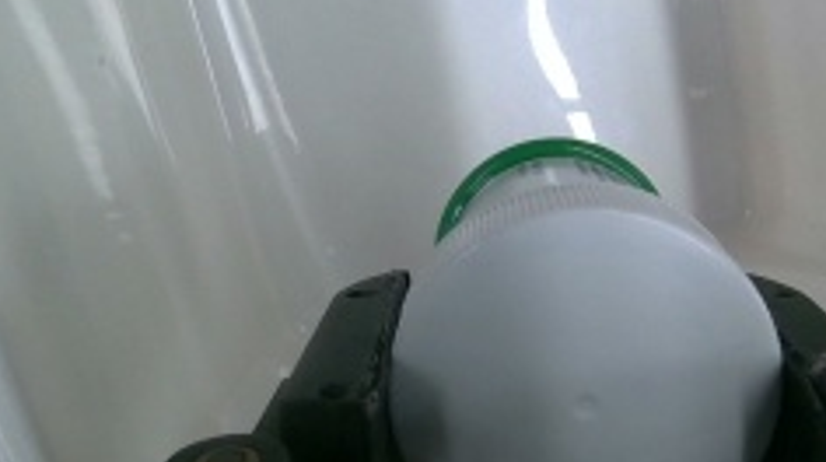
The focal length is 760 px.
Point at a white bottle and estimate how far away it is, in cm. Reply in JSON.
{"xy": [589, 376], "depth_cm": 8.1}
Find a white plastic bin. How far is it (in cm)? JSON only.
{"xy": [187, 75], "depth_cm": 21.2}
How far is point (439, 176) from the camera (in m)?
0.225
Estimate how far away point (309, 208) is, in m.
0.223
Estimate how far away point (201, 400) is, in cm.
23.0
